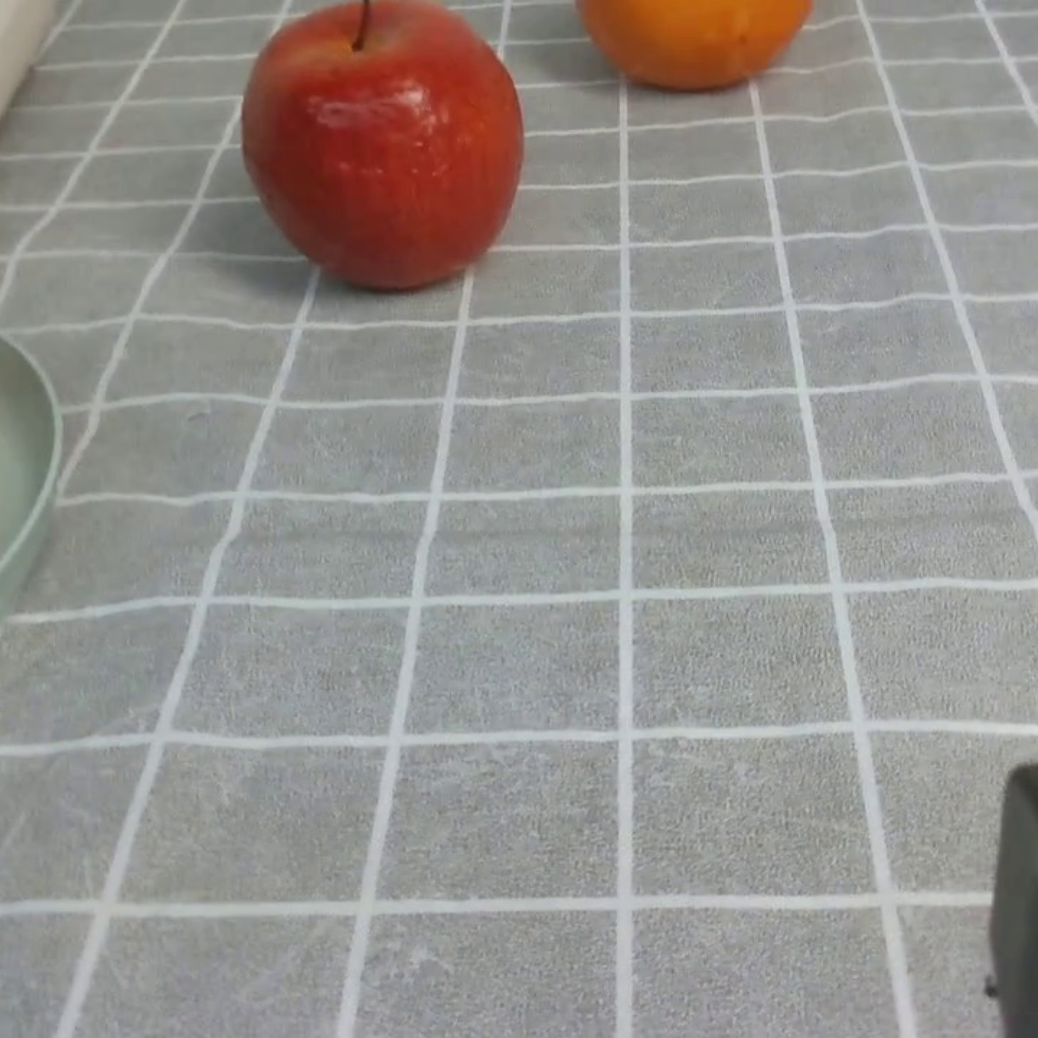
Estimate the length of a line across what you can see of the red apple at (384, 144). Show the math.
Physical size ≈ 7.8 cm
Opposite edges: (242, 144), (522, 144)
Apparent size = 522 - 242 = 280 px
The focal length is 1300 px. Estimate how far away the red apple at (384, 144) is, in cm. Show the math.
Distance from the camera = focal length × physical size / apparent size = 1300 × 7.8 / 280 = 36.2 cm
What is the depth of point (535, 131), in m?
0.47
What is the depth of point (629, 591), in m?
0.30
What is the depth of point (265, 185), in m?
0.37
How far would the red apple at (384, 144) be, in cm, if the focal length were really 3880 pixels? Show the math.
Distance from the camera = focal length × physical size / apparent size = 3880 × 7.8 / 280 = 108.1 cm
